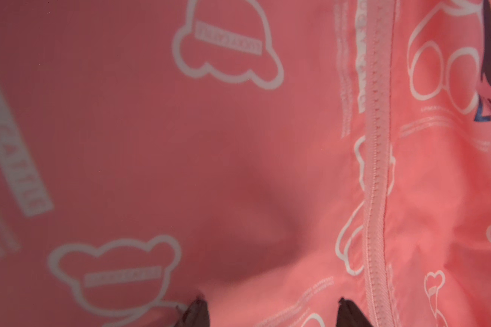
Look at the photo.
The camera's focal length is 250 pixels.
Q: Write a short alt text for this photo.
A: Close-up of pinkish-red fabric with white cartoon outlines and a matching strip running down the right side, with two dark gripper tips at the bottom edge.
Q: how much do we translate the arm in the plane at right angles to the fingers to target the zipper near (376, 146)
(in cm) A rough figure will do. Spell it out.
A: four centimetres to the right, five centimetres up
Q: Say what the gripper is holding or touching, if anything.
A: Nothing is clearly held between the dark gripper tips, which are close to the pink fabric and may be touching it.
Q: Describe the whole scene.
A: Pinkish-red fabric printed with white bear-head shapes, hearts and lettering fills nearly the whole view. A matching zipper-like strip runs from top to bottom on the right, and the fabric beyond it looks brighter. Two dark gripper tips poke in at the bottom edge, and a small dark blue and pink patch shows at the upper right.
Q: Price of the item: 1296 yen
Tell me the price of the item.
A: The item costs 1296 yen.
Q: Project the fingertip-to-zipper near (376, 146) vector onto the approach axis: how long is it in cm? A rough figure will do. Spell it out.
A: four centimetres
